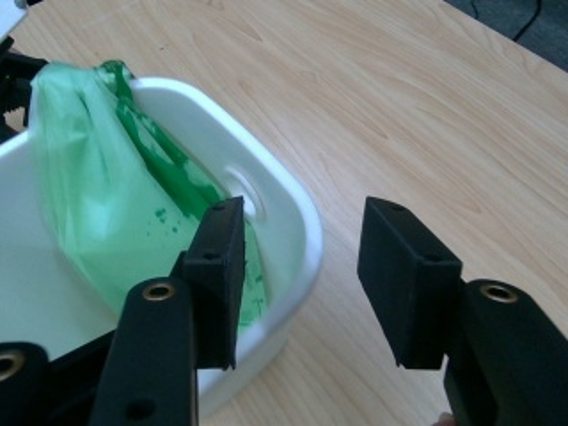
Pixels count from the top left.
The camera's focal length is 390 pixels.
Operator: Please report the distance between the lens and the surface at (426, 50). [centimeters] Just the number.
Robot: 39.9
Operator: Please report the distance between the lens and the surface at (325, 187). [centimeters] Just the number.
Robot: 32.2
Operator: Please report the distance between the lens and the surface at (357, 407). [centimeters] Just the number.
Robot: 24.5
Operator: Please report the distance between the lens and the surface at (167, 192). [centimeters] Just the number.
Robot: 17.2
Operator: Please report the distance between the lens and the surface at (371, 290). [centimeters] Just the number.
Robot: 9.8
Operator: Please report the distance between the lens and the surface at (474, 110). [centimeters] Just the number.
Robot: 36.0
Operator: If I'm looking through this camera, how far away is the surface at (483, 197), in centimeters? Just the number.
Robot: 31.6
Operator: For the log: distance between the surface at (371, 290) and the surface at (474, 110), in centimeters? Just the number.
Robot: 32.4
